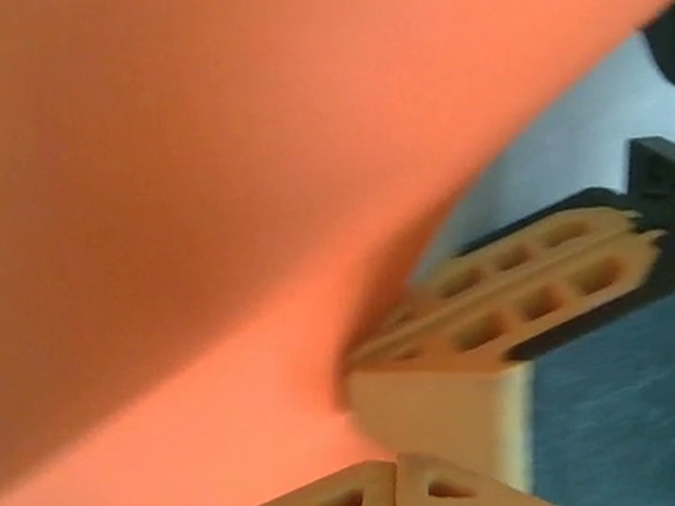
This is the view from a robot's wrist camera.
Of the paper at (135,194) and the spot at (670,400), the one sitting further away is the spot at (670,400).
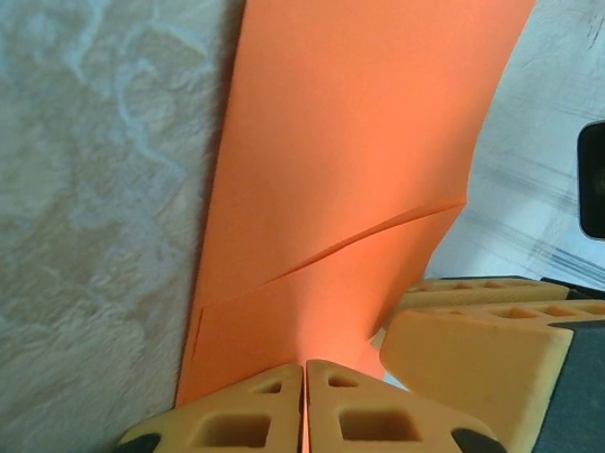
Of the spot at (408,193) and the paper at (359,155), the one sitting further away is the spot at (408,193).
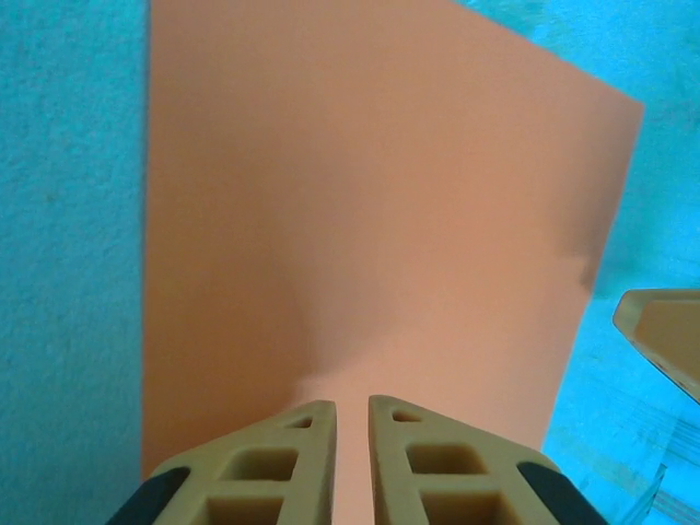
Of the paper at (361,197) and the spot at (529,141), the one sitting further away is the spot at (529,141).
